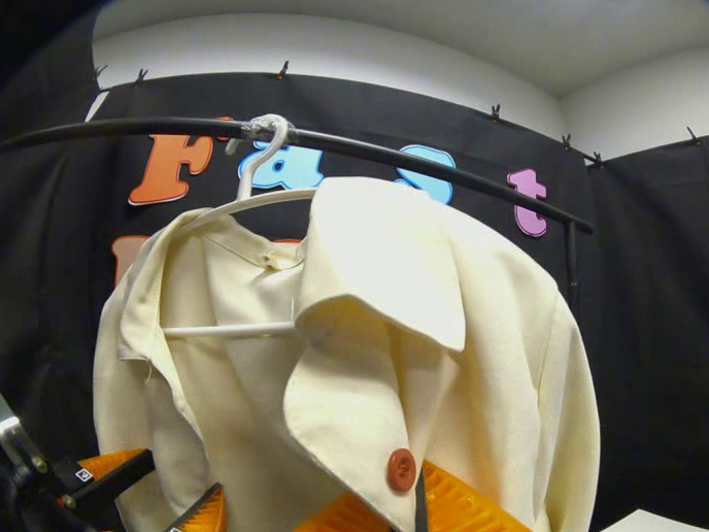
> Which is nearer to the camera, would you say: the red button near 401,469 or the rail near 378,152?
red button
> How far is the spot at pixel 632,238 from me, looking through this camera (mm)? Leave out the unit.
966
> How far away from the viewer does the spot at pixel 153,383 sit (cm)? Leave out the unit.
20
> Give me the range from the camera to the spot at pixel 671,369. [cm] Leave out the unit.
68
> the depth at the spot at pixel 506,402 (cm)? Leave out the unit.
13
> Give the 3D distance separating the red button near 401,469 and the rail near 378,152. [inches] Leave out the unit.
11
